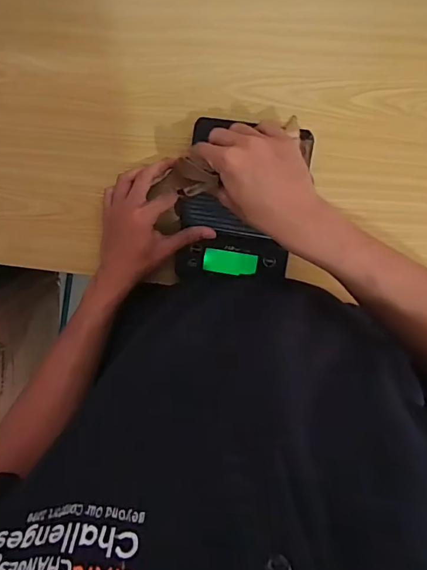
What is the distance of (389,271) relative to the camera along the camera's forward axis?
388 millimetres

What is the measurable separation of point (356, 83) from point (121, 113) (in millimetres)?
278

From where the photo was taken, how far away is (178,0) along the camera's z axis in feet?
1.502

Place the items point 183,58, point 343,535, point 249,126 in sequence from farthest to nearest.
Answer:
point 183,58
point 249,126
point 343,535

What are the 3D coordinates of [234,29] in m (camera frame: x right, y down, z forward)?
(0.024, -0.309, 0.471)

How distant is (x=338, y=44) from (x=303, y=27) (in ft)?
0.147

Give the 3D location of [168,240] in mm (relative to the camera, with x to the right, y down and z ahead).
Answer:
(-56, -54, 474)

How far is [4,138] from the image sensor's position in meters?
0.457

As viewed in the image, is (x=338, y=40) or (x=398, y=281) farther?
(x=338, y=40)

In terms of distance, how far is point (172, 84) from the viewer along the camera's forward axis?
1.563ft

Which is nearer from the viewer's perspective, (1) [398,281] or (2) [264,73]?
(1) [398,281]

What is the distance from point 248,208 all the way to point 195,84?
203 millimetres

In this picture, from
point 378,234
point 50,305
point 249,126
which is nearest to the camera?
point 249,126

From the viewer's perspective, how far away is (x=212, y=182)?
404 millimetres

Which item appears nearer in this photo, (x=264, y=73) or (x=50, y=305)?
(x=264, y=73)

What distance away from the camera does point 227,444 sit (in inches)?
15.38

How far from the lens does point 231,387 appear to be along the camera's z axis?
406 mm

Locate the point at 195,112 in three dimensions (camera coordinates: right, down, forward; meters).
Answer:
(-0.023, -0.214, 0.488)

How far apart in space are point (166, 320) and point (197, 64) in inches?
12.14

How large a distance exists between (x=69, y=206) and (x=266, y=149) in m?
0.261

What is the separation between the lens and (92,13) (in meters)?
0.449

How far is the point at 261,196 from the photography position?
381 mm

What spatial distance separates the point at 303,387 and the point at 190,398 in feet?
0.323
